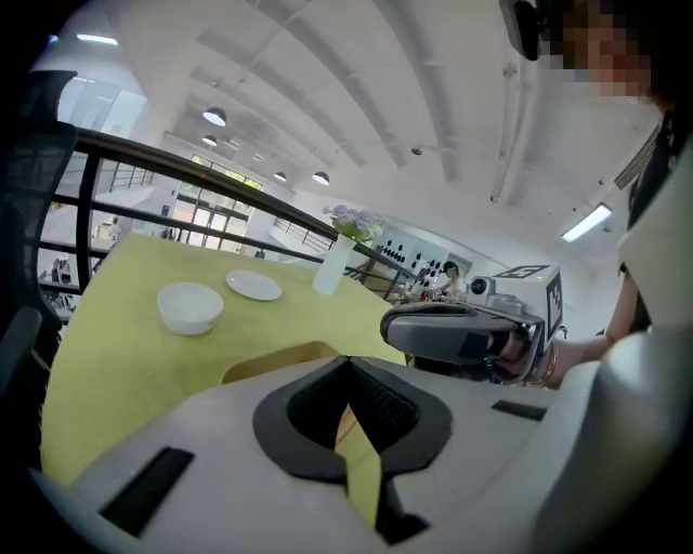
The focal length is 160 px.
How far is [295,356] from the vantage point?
8.84 inches

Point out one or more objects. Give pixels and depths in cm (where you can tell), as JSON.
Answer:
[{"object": "bowl", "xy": [192, 307]}, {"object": "plate", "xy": [253, 284], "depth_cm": 41.5}, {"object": "container", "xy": [287, 359], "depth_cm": 21.0}]

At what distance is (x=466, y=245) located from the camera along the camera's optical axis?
3.162 meters

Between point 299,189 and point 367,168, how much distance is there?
2.756 meters

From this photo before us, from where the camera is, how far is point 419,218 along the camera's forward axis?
384.0cm

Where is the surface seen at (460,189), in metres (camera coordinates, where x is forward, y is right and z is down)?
(3.255, 2.768, -2.124)

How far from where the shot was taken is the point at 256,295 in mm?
370

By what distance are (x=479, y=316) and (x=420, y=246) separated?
5.503 meters

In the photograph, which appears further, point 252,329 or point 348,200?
point 348,200

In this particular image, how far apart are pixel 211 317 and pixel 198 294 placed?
0.209 feet

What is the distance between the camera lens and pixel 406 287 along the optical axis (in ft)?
7.918

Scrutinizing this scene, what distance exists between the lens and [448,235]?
3404mm

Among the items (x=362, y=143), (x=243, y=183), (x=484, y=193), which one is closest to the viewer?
(x=243, y=183)

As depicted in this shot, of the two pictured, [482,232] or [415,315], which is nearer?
[415,315]

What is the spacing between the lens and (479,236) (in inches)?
118.13

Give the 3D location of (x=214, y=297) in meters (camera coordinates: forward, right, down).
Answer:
(0.230, -0.222, 0.035)

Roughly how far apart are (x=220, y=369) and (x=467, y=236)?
427.0cm

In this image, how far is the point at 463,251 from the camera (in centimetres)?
355.1
